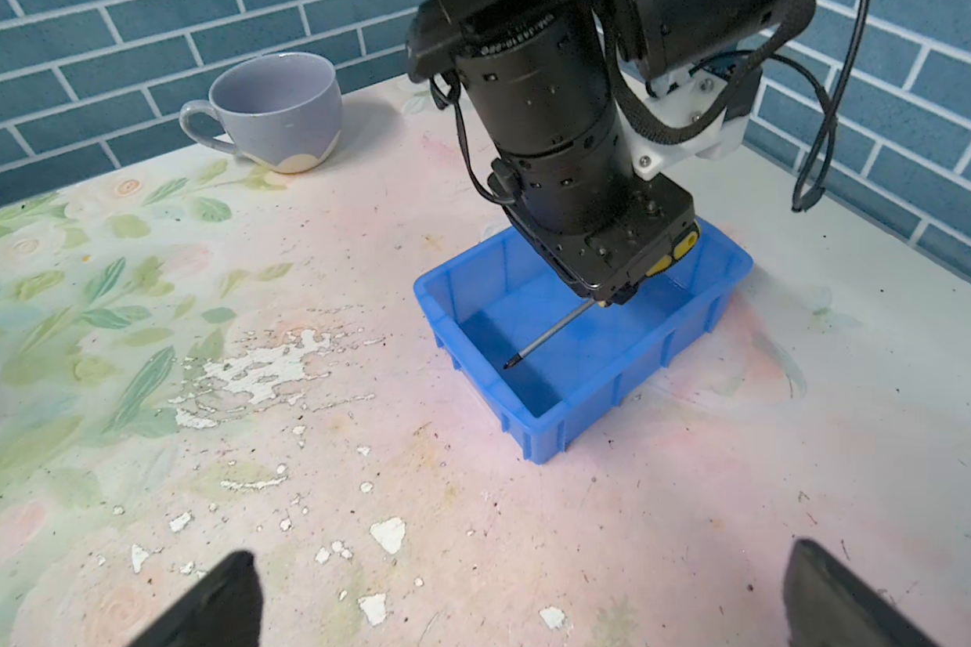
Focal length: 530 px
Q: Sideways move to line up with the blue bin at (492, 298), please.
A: 1.4 cm left
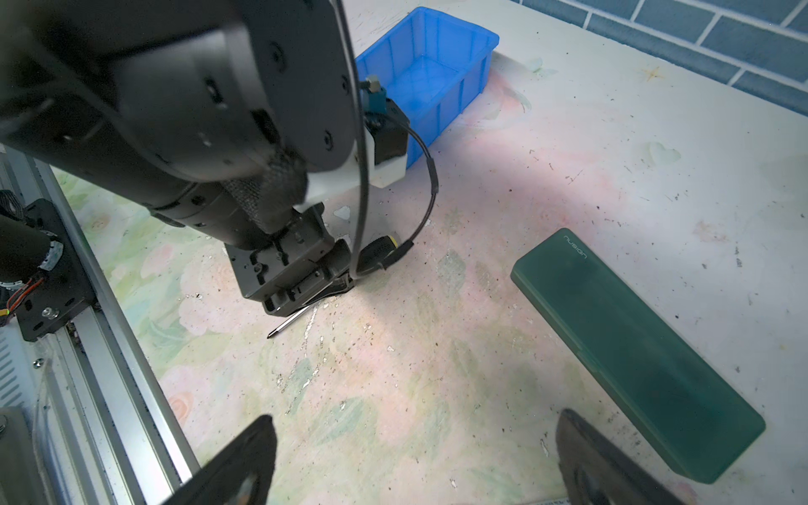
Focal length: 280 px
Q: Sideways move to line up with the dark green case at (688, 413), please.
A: 21.2 cm right
